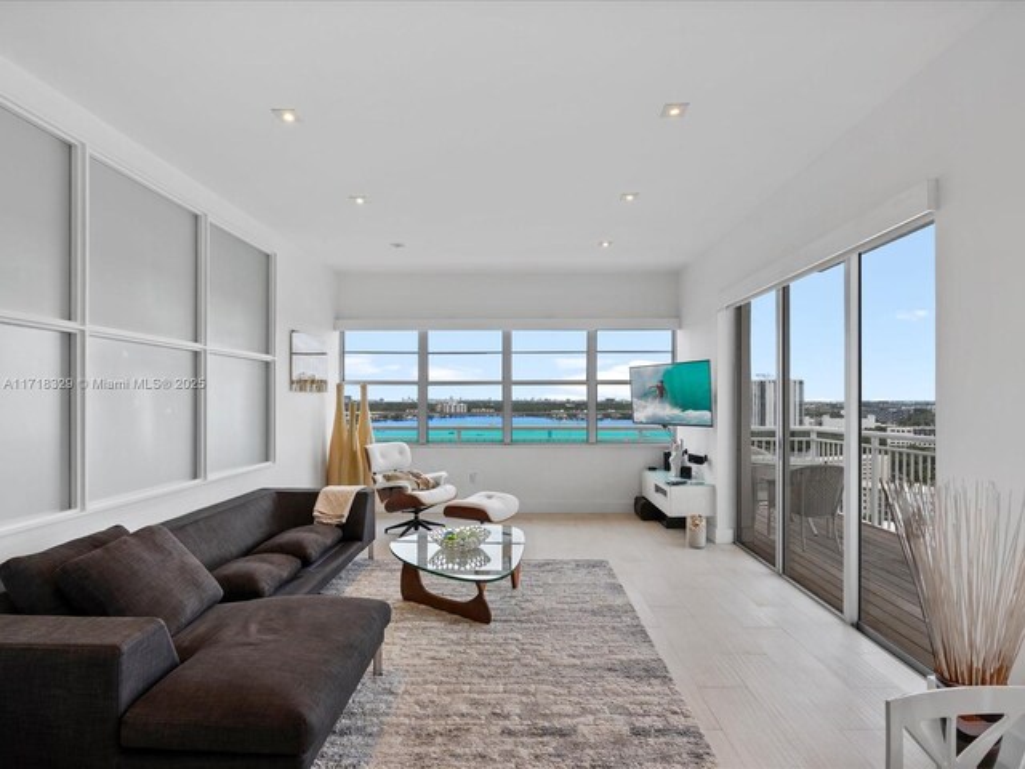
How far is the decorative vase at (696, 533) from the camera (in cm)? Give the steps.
Opposite edges: (696, 514), (696, 549)
True size ≈ 29.9 cm
Size in the image = 549 - 514 = 35 px
Focal length ≈ 600 px
Distance from the camera = focal length * true size / size in the image = 600 * 29.9 / 35 = 512.6 cm
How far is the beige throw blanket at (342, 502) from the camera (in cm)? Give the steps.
Opposite edges: (314, 521), (365, 487)
True size ≈ 42.6 cm
Size in the image = sqrt((365 - 314)^2 + (521 - 487)^2) = 61 px
Distance from the camera = focal length * true size / size in the image = 600 * 42.6 / 61 = 419.0 cm
